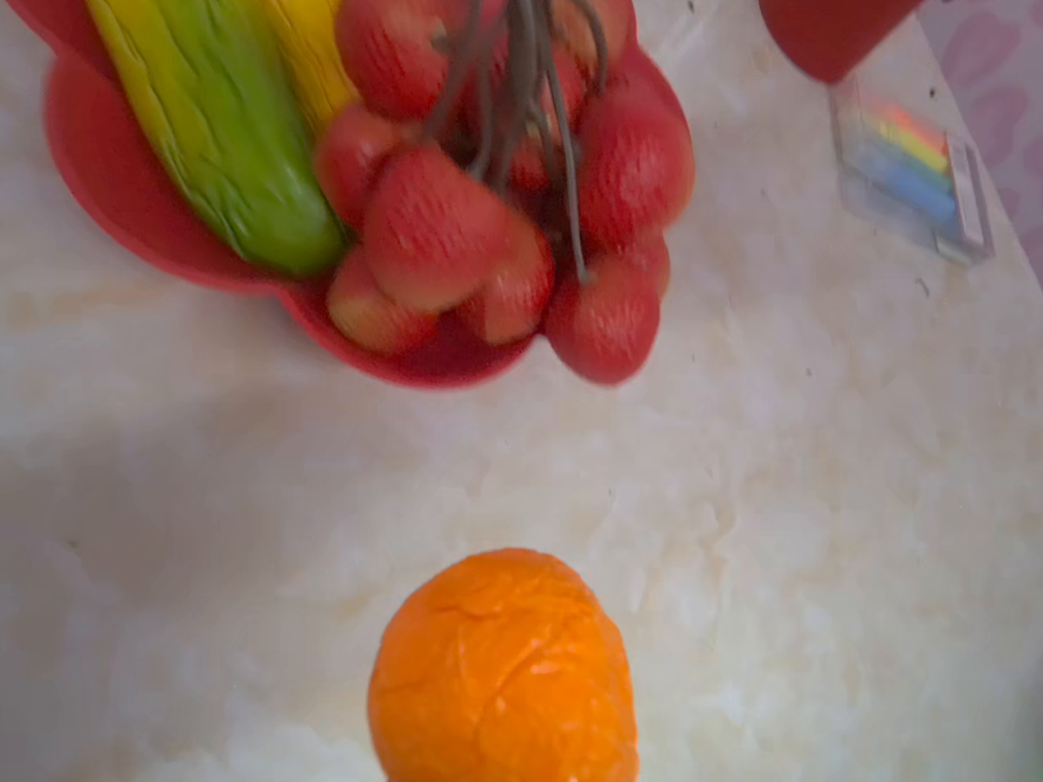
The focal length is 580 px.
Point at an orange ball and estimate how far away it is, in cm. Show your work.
Pixel: (505, 677)
Edge pixels: (385, 773), (634, 710)
Apparent size = √((634 - 385)² + (773 - 710)²) = 257 px
Actual size ≈ 3.5 cm
Depth = focal length × actual size / apparent size = 580 × 3.5 / 257 = 7.9 cm
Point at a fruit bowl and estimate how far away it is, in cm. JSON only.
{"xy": [91, 158], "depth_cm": 16.5}
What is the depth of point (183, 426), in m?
0.203
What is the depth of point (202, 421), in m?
0.205
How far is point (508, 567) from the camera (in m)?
0.086
